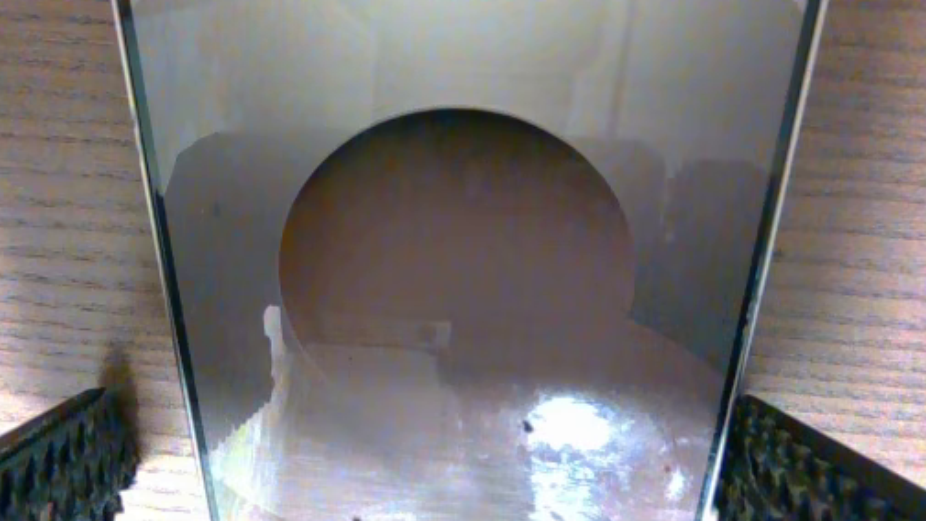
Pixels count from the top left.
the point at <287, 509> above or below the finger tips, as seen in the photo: below
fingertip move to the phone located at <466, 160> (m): 0.005 to the right; 0.046 up; 0.001 back
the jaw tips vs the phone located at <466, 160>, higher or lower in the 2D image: lower
